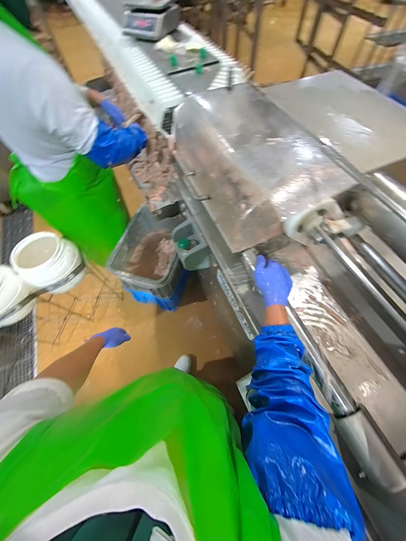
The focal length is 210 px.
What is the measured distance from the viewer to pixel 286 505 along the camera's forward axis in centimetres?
21.4

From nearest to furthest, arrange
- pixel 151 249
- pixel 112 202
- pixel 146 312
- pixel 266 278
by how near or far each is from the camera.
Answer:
pixel 266 278, pixel 112 202, pixel 151 249, pixel 146 312

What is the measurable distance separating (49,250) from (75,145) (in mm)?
525

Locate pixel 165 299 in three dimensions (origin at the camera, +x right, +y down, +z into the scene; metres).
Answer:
(-0.250, 0.192, 1.359)

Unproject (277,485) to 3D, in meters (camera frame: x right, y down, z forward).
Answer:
(0.083, 0.241, 0.230)

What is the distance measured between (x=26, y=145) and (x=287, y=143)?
0.971 meters

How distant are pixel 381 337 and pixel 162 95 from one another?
1.259 meters

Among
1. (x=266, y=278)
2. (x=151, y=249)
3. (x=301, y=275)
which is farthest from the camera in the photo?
(x=151, y=249)

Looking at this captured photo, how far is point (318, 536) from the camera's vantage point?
19.1 cm

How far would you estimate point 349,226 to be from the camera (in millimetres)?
572

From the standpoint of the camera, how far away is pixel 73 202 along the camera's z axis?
0.969 meters

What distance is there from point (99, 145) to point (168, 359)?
1328mm

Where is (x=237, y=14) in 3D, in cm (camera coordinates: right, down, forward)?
(30.1, -220.5, 176.5)

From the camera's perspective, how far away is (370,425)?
1.271 feet

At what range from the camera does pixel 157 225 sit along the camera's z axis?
1509mm

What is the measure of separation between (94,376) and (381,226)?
162.7 centimetres

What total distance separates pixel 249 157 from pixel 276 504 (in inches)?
22.82

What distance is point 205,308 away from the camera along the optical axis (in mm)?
1510

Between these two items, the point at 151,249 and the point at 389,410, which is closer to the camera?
the point at 389,410

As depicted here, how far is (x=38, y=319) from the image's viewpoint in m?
1.577

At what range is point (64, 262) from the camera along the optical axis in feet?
3.263

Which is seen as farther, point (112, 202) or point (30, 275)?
point (112, 202)

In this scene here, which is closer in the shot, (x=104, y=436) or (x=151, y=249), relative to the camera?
(x=104, y=436)
